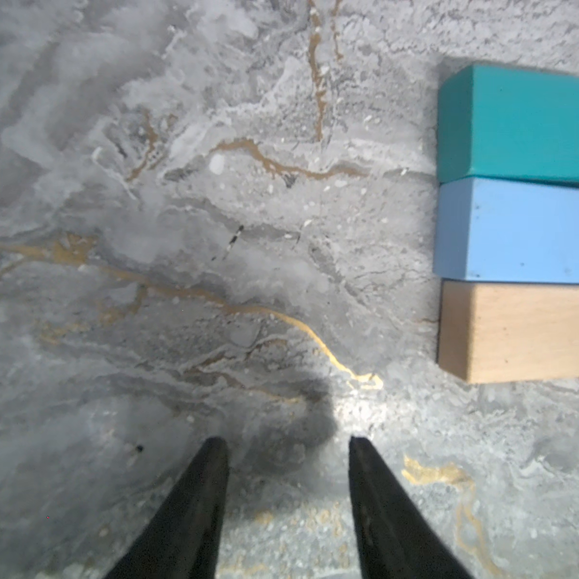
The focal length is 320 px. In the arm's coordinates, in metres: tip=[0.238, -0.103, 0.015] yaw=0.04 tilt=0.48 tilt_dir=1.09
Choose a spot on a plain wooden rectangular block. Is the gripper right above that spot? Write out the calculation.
Plain wooden rectangular block: pixel (516, 330)
Going straight down, the gripper lands at: (284, 443)
Offset right in the image ≈ 0.070 m
Offset up in the image ≈ 0.033 m
Image right, in the arm's axes = (cos(yaw), sin(yaw)) = (cos(0.04), sin(0.04)) = (0.999, 0.040)
Image up, in the arm's axes = (-sin(yaw), cos(yaw)) = (-0.040, 0.999)
Move = offset right · image right + offset up · image up = 0.070 · (0.999, 0.040) + 0.033 · (-0.040, 0.999) = (0.069, 0.036) m
New position = tip + move = (0.238, -0.103) + (0.069, 0.036) = (0.307, -0.067) m
Distance to move = √(0.069² + 0.036²) = 0.078 m
Lined up (within 0.02 m)? 0.078 ≥ 0.02, so no
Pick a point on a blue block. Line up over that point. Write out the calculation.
Blue block: pixel (516, 232)
Going straight down, the gripper lands at: (284, 443)
Offset right in the image ≈ 0.069 m
Offset up in the image ≈ 0.062 m
Image right, in the arm's axes = (cos(yaw), sin(yaw)) = (cos(0.04), sin(0.04)) = (0.999, 0.040)
Image up, in the arm's axes = (-sin(yaw), cos(yaw)) = (-0.040, 0.999)
Move = offset right · image right + offset up · image up = 0.069 · (0.999, 0.040) + 0.062 · (-0.040, 0.999) = (0.066, 0.065) m
New position = tip + move = (0.238, -0.103) + (0.066, 0.065) = (0.304, -0.038) m
Distance to move = √(0.066² + 0.065²) = 0.093 m
Lined up before moving (within 0.02 m)? 0.093 ≥ 0.02, so no
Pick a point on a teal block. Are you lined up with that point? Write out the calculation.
Teal block: pixel (529, 125)
Going straight down, the gripper lands at: (284, 443)
Offset right in the image ≈ 0.072 m
Offset up in the image ≈ 0.091 m
Image right, in the arm's axes = (cos(yaw), sin(yaw)) = (cos(0.04), sin(0.04)) = (0.999, 0.040)
Image up, in the arm's axes = (-sin(yaw), cos(yaw)) = (-0.040, 0.999)
Move = offset right · image right + offset up · image up = 0.072 · (0.999, 0.040) + 0.091 · (-0.040, 0.999) = (0.068, 0.094) m
New position = tip + move = (0.238, -0.103) + (0.068, 0.094) = (0.306, -0.009) m
Distance to move = √(0.068² + 0.094²) = 0.116 m
Lined up (within 0.02 m)? 0.116 ≥ 0.02, so no
